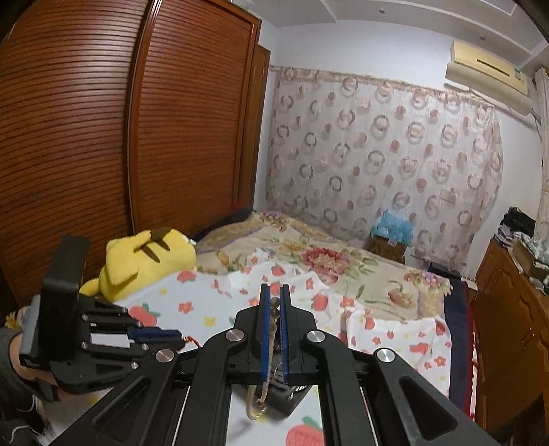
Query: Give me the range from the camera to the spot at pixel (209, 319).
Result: 0.400 meters, roughly.
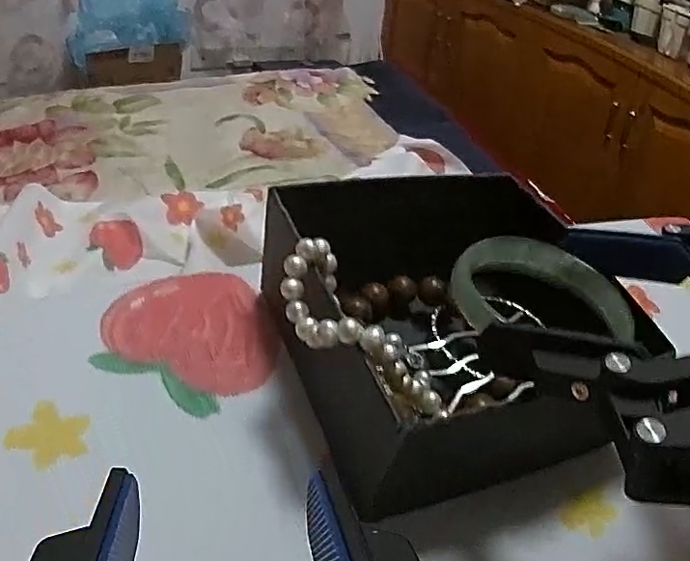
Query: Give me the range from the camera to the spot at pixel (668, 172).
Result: 1.281 meters, roughly.
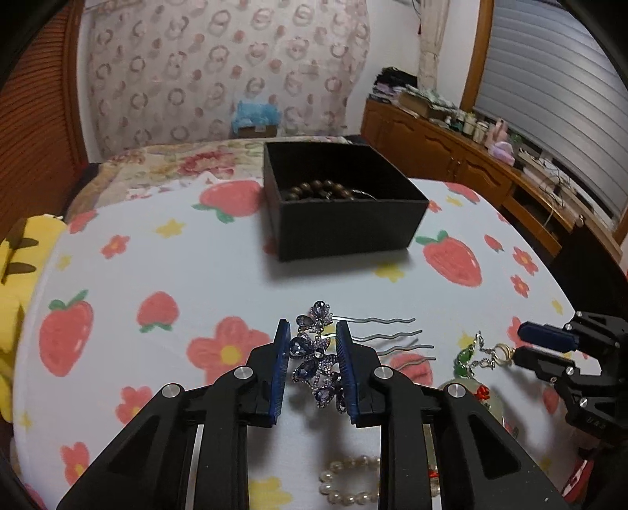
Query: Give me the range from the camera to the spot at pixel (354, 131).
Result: 2.014 meters, roughly.
